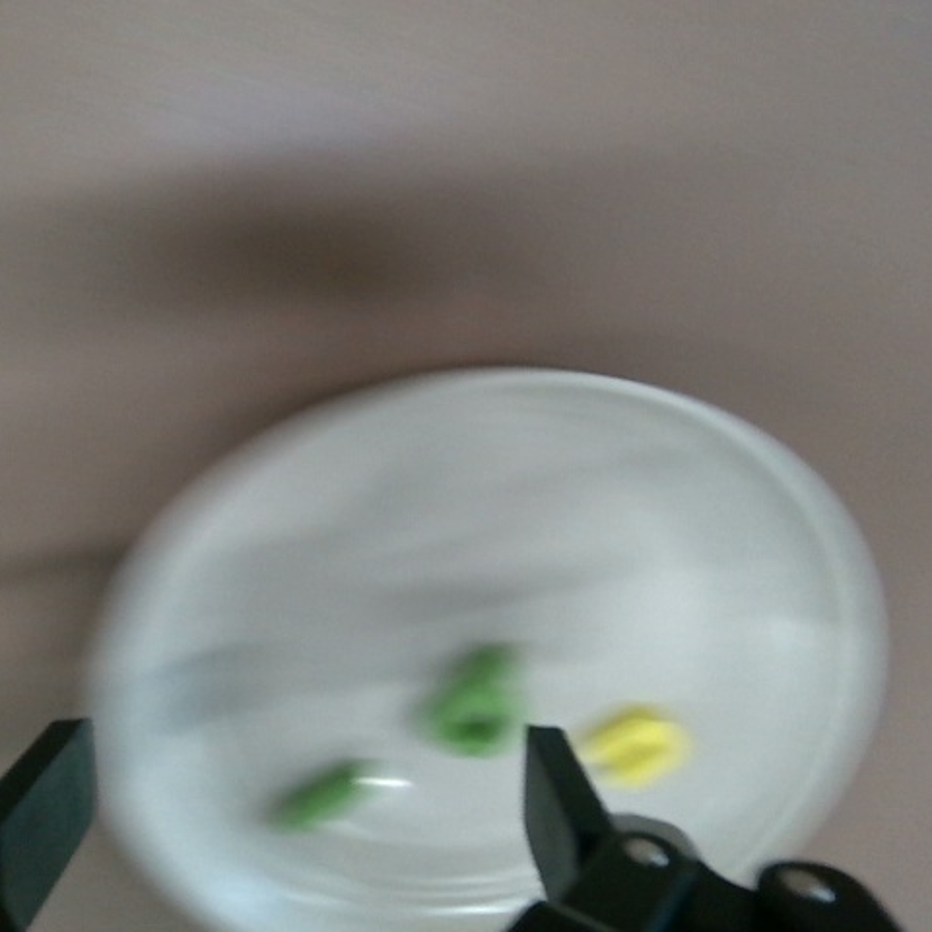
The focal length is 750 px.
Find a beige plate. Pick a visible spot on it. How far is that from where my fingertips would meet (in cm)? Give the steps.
Where the fingertips would meet: at (314, 742), depth: about 16.4 cm
Beige plate: at (750, 505), depth: about 18.7 cm
Forward = object depth - fingertip depth = 18.7 - 16.4 = 2.3 cm
Right of the fingertips: about 10.8 cm
Down from the fingertips: about -5.1 cm
Total distance = sqrt(forward^2 + right^2 + down^2) = sqrt(2.3^2 + 10.8^2 + (-5.1)^2) = 12.2 cm
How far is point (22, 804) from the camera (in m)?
0.119
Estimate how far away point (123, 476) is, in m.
0.190
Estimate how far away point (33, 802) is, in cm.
12.3
